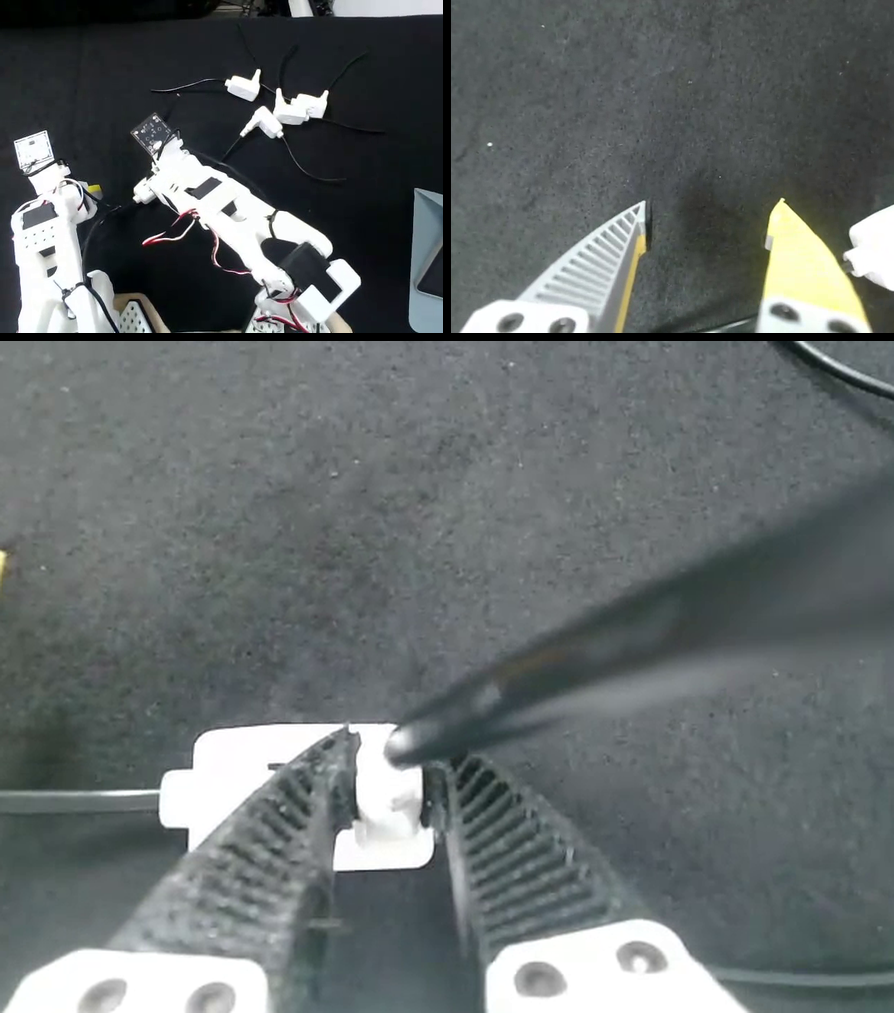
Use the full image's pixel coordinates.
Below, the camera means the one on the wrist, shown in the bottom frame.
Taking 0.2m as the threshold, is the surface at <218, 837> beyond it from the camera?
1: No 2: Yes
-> 1
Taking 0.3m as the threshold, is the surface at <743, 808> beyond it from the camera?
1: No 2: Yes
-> 1
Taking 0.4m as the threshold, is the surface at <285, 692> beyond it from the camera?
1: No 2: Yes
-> 1
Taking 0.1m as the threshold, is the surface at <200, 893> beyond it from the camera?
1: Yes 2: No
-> 2
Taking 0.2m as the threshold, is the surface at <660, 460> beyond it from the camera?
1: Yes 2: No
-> 2
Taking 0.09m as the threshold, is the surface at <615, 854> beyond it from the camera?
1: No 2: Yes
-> 2
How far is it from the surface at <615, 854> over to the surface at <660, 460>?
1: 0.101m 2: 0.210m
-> 1
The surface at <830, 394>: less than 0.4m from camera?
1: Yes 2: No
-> 1
